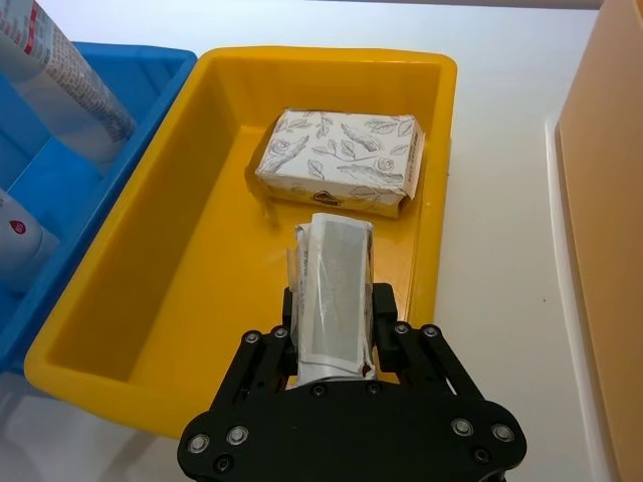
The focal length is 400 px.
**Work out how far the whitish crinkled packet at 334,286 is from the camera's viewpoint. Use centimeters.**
14.5 cm.

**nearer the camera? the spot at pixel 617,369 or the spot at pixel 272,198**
The spot at pixel 617,369.

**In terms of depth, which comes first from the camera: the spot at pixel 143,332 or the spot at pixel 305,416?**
The spot at pixel 305,416.

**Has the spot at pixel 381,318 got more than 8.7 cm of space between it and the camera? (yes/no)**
Yes.

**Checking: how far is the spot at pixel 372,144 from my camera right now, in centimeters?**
24.4 cm.

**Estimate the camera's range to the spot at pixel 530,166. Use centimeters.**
27.5 cm.

